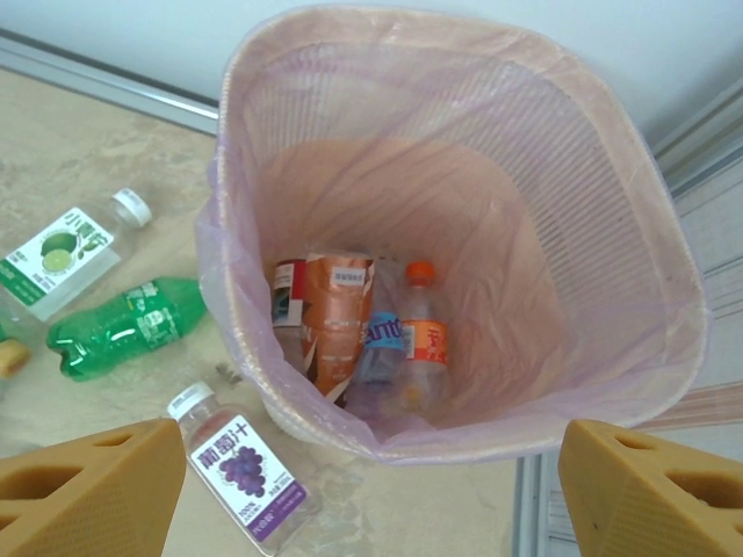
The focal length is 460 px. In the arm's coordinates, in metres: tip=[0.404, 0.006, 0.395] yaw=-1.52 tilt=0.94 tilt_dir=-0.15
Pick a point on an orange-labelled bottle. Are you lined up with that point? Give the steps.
Orange-labelled bottle: pixel (425, 344)
Spot straight below the gripper: (269, 479)
Error right in the picture ≈ 0.135 m
Error up in the picture ≈ 0.123 m
Picture right, in the arm's axes = (cos(yaw), sin(yaw)) = (cos(-1.52), sin(-1.52)) = (0.051, -0.999)
Picture up, in the arm's axes = (-sin(yaw), cos(yaw)) = (0.999, 0.051)
Move = error right × picture right + error up × picture up = 0.135 × (0.051, -0.999) + 0.123 × (0.999, 0.051) = (0.130, -0.129) m
Target = tip + move = (0.404, 0.006) + (0.130, -0.129) = (0.534, -0.123) m
Length of the move = √(0.130² + (-0.129)²) = 0.183 m
Lined up (within 0.02 m)? 0.183 ≥ 0.02, so no
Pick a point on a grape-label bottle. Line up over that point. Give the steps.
Grape-label bottle: pixel (242, 476)
Spot straight below the gripper: (269, 479)
Error right in the picture ≈ -0.024 m
Error up in the picture ≈ 0.002 m
Picture right, in the arm's axes = (cos(yaw), sin(yaw)) = (cos(-1.52), sin(-1.52)) = (0.051, -0.999)
Picture up, in the arm's axes = (-sin(yaw), cos(yaw)) = (0.999, 0.051)
Move = error right × picture right + error up × picture up = -0.024 × (0.051, -0.999) + 0.002 × (0.999, 0.051) = (0.001, 0.024) m
Target = tip + move = (0.404, 0.006) + (0.001, 0.024) = (0.405, 0.030) m
Length of the move = √(0.001² + 0.024²) = 0.024 m
Lined up before moving (within 0.02 m)? 0.024 ≥ 0.02, so no
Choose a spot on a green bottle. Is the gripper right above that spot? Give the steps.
Green bottle: pixel (122, 325)
Spot straight below the gripper: (269, 479)
Error right in the picture ≈ -0.139 m
Error up in the picture ≈ 0.120 m
Picture right, in the arm's axes = (cos(yaw), sin(yaw)) = (cos(-1.52), sin(-1.52)) = (0.051, -0.999)
Picture up, in the arm's axes = (-sin(yaw), cos(yaw)) = (0.999, 0.051)
Move = error right × picture right + error up × picture up = -0.139 × (0.051, -0.999) + 0.120 × (0.999, 0.051) = (0.113, 0.145) m
Target = tip + move = (0.404, 0.006) + (0.113, 0.145) = (0.517, 0.151) m
Length of the move = √(0.113² + 0.145²) = 0.184 m
Lined up (within 0.02 m)? 0.184 ≥ 0.02, so no
